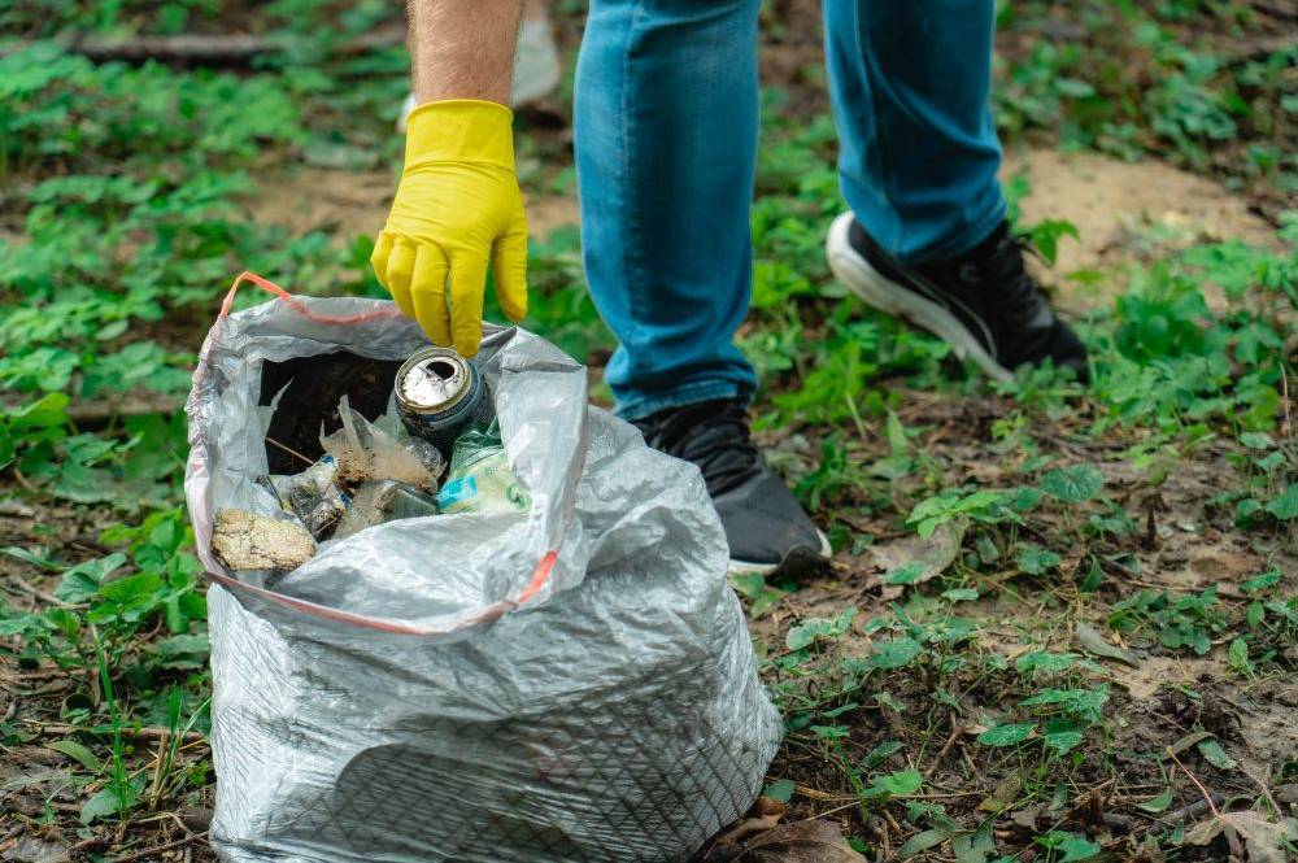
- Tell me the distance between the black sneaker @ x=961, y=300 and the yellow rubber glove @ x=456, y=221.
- It's about 0.76 metres.
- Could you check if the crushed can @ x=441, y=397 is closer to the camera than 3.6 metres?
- Yes
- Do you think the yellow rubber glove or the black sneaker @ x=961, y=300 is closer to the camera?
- The yellow rubber glove is closer.
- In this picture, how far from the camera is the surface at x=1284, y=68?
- It's about 2.85 metres away.
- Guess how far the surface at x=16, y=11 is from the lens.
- About 2.97 metres.
